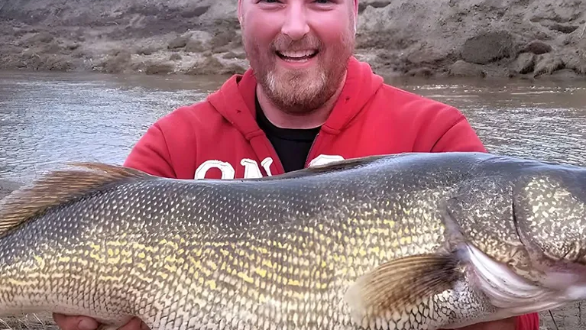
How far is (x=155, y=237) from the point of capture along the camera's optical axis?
7.19 ft

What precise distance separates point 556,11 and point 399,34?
410 cm

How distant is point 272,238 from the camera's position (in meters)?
2.13

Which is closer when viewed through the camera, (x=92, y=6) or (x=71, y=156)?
(x=71, y=156)

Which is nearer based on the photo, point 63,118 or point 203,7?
point 63,118

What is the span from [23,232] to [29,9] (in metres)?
27.8

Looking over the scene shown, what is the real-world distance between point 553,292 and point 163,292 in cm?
121

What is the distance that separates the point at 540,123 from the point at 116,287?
8743mm

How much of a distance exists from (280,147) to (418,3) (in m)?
17.6

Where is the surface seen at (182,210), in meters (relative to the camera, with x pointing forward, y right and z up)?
(2.24, -0.38, -0.15)

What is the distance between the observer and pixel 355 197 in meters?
2.14

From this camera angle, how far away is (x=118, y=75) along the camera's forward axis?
66.9 feet

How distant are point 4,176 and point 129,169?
19.8 ft

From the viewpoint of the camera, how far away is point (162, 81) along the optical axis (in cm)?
1801

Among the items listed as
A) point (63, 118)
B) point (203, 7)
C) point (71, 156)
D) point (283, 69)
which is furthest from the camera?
point (203, 7)

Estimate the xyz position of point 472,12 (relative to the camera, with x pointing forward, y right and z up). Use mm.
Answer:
(18136, 4910, 4172)

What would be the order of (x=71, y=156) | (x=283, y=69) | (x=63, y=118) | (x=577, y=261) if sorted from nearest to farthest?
(x=577, y=261), (x=283, y=69), (x=71, y=156), (x=63, y=118)

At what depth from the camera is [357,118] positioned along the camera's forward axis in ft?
9.40

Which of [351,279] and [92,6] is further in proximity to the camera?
[92,6]

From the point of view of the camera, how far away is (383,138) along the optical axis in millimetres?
2800

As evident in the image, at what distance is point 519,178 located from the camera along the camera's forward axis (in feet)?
6.73

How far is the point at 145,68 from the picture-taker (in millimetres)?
20819

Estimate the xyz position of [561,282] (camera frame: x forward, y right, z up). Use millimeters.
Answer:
(1945, 782, -341)
